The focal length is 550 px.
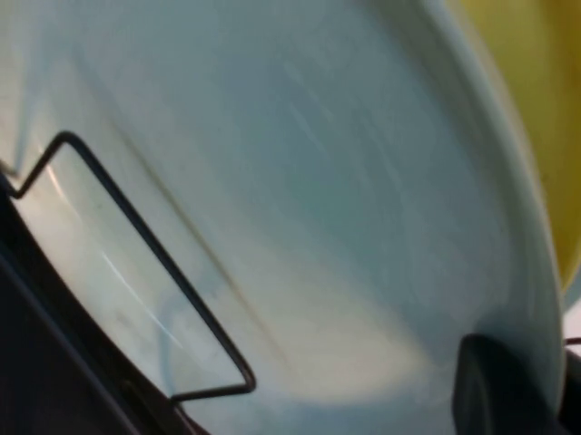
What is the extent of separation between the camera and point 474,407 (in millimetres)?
100

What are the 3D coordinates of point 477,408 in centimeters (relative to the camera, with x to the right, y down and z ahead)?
(3.4, 3.2, 9.7)

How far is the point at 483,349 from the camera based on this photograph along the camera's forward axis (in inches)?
4.11

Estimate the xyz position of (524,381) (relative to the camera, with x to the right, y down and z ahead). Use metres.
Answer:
(0.040, 0.026, 0.093)

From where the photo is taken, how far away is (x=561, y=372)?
96 millimetres

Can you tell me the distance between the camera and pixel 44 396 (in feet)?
0.728

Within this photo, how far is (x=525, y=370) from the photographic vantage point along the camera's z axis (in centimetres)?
9.9

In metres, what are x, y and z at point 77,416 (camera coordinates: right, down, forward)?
(-0.085, 0.080, 0.228)

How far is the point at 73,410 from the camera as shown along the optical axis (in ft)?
0.745

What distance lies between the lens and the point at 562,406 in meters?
0.094

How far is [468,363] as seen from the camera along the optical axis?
105 millimetres

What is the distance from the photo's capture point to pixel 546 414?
0.271 ft
